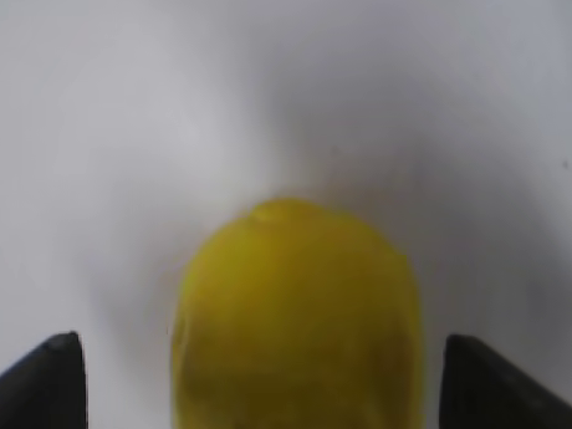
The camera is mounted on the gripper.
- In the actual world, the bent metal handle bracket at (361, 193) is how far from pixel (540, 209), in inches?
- can't see any bent metal handle bracket
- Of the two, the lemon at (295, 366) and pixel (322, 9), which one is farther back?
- pixel (322, 9)
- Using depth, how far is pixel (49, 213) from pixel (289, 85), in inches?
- 2.9 in
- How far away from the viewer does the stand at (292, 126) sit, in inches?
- not in frame
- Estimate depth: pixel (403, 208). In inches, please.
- 5.8 in
